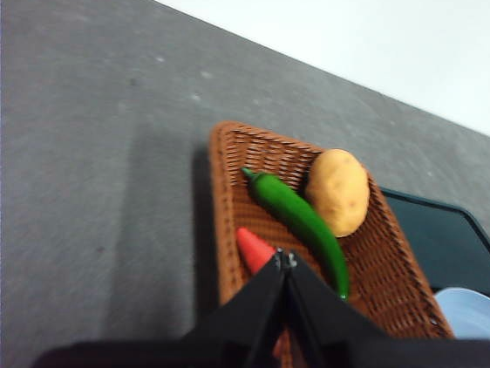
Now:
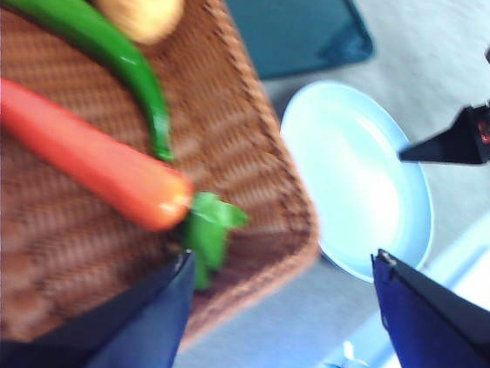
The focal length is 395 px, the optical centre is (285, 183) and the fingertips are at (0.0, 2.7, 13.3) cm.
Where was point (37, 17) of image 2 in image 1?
[278, 210]
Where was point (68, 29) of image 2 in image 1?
[295, 219]
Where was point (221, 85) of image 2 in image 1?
[392, 273]
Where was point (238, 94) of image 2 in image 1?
[407, 280]
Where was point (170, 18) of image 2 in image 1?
[359, 223]
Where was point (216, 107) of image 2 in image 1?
[387, 291]
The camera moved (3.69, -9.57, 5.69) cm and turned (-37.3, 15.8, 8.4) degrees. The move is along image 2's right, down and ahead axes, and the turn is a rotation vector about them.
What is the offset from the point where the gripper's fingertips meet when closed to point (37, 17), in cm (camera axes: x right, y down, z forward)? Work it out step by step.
In image 1: (278, 210)
Lens distortion: small
With the camera's turn undone = (278, 210) rotated by (37.3, -15.8, -8.4) degrees = (131, -73)
Disparity in x = 131 - 37 = 94 px
Pixels from centre = 131 - 285 = -154 px
Depth = (focal length * move right - pixels from centre * move ahead) / disparity = (395 * 3.69 - (-154) * 5.69) / 94 = (1457.55 - (-876.26)) / 94 = 2333.81 / 94 = 24.8 cm
Right of the camera = (x - centre x) * depth / focal length = (37 - 285) * 24.8 / 395 = -15.6 cm
Down from the camera = (y - centre y) * depth / focal length = (17 - 183) * 24.8 / 395 = -10.4 cm
From the fingertips = (right, down, depth) - fingertips = (-15.6, -10.4, 24.8) - (0.0, 2.7, 13.3) = (-15.6, -13.1, 11.5) cm
Would closing now pinch that exact spot? no
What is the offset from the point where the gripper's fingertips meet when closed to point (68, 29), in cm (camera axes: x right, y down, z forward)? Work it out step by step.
In image 1: (295, 219)
Lens distortion: small
With the camera's turn undone = (295, 219) rotated by (37.3, -15.8, -8.4) degrees = (155, -62)
Disparity in y = -62 - 29 = -91 px
Pixels from centre = -62 - 183 = -245 px
Depth = (focal length * move down - pixels from centre * move ahead) / disparity = (395 * (-9.57) - (-245) * 5.69) / (-91) = (-3780.15 - (-1394.05)) / (-91) = -2386.1 / (-91) = 26.2 cm
Right of the camera = (x - centre x) * depth / focal length = (68 - 285) * 26.2 / 395 = -14.4 cm
Down from the camera = (y - centre y) * depth / focal length = (29 - 183) * 26.2 / 395 = -10.2 cm
From the fingertips = (right, down, depth) - fingertips = (-14.4, -10.2, 26.2) - (0.0, 2.7, 13.3) = (-14.4, -12.9, 12.9) cm
Would closing now pinch that exact spot? no
